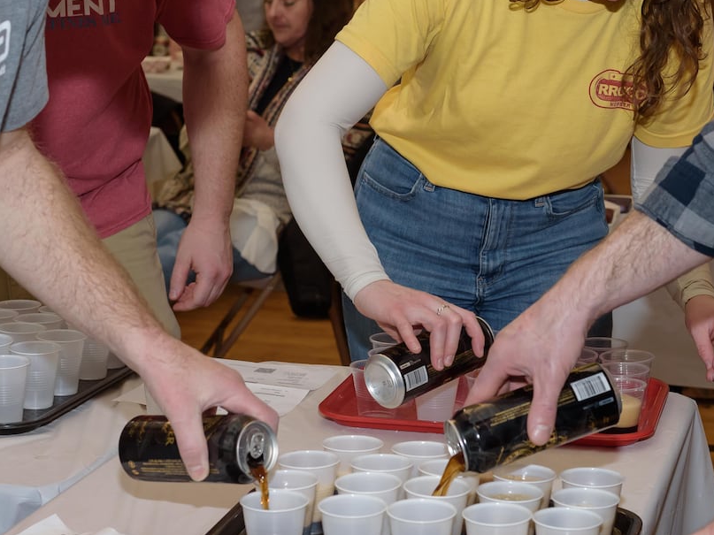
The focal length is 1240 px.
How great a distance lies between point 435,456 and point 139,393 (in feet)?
2.04

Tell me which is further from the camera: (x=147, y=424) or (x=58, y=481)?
(x=58, y=481)

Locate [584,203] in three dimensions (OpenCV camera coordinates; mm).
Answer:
(398, -111, 2146)

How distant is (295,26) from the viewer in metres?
4.43

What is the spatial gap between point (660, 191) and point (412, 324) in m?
0.43

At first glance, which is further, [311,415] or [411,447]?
[311,415]

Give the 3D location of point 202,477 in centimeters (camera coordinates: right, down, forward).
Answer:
(-16, 22, 133)

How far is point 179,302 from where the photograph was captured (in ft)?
8.01

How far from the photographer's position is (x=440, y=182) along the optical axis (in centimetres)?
206

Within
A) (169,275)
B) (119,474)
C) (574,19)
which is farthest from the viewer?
(169,275)

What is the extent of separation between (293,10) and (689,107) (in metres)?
2.56

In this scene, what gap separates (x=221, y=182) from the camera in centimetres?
244

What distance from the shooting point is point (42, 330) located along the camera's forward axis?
6.56ft

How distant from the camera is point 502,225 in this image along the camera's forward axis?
6.76 ft

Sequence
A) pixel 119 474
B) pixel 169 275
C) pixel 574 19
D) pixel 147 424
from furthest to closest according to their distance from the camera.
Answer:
pixel 169 275
pixel 574 19
pixel 119 474
pixel 147 424

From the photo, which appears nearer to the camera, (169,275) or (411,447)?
(411,447)

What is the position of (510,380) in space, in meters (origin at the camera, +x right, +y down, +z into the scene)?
(0.19, 0.14, 1.55)

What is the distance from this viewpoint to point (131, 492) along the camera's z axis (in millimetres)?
1604

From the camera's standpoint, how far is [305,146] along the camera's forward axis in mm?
1870

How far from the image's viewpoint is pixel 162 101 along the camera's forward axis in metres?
5.81

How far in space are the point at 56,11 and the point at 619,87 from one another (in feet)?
3.14

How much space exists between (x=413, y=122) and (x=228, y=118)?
54 cm

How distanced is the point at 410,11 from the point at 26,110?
0.65m
